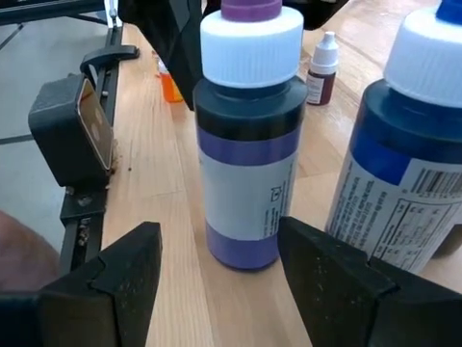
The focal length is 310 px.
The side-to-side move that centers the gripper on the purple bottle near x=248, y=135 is 0.2 in to the right.
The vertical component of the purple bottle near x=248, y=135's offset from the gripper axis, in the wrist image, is 1.4 in up.
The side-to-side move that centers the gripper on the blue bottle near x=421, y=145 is 1.7 in to the right.
